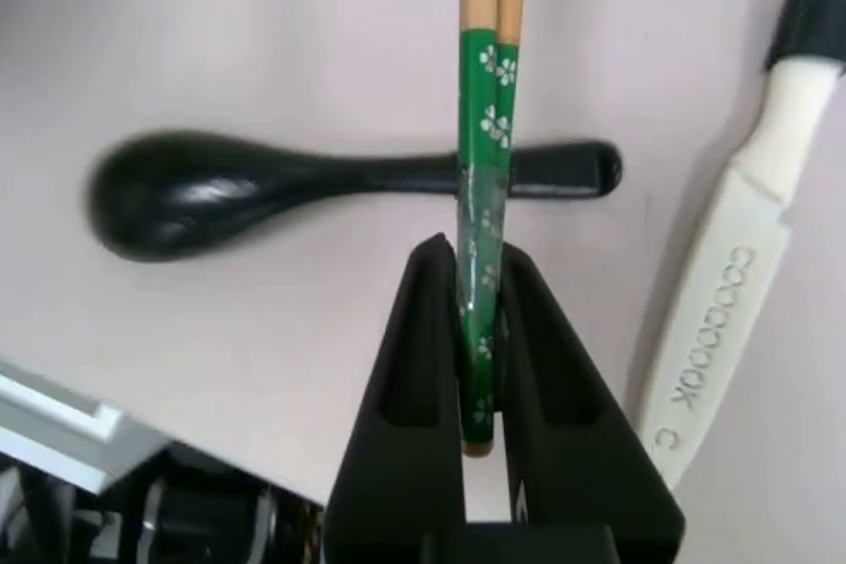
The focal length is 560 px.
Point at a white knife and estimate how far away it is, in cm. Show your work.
Location: (736, 251)
Opposite edges: (712, 203), (788, 232)
Size in pixels = √((788 − 712)² + (232 − 203)²) = 81 px
Physical size ≈ 2.7 cm
Distance from the camera = focal length × physical size / size in pixels = 560 × 2.7 / 81 = 18.7 cm
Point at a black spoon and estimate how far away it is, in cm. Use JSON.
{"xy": [186, 186], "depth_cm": 15.9}
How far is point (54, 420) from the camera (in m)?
0.454
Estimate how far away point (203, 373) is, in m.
0.182
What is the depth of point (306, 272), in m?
0.185
